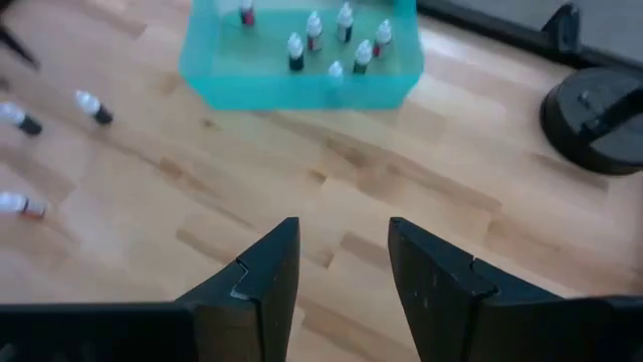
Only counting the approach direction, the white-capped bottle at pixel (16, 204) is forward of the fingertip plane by 188 millimetres.
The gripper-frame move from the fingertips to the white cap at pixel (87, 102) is 262 millimetres to the left, 10 millimetres up and 261 millimetres forward.
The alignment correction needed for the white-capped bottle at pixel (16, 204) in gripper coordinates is 305 millimetres to the left and 78 millimetres down.
